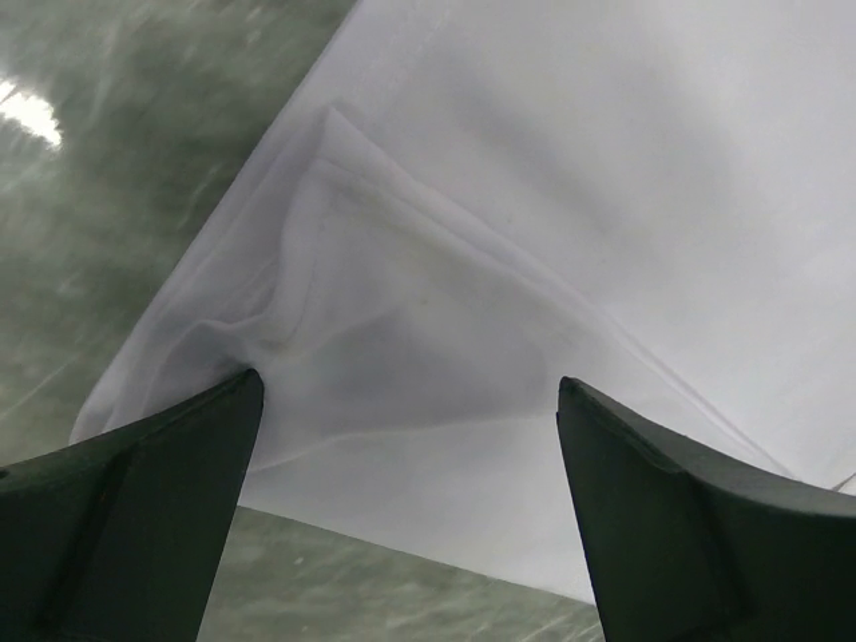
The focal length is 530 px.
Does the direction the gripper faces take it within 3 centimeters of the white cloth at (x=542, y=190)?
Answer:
Nope
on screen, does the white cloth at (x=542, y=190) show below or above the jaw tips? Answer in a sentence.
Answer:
In the 2D image, the white cloth at (x=542, y=190) is above the jaw tips.
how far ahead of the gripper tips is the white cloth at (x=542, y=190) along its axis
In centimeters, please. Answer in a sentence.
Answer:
Depth-wise, along the approach, the white cloth at (x=542, y=190) lies in front of the fingers by 4.6 centimeters.
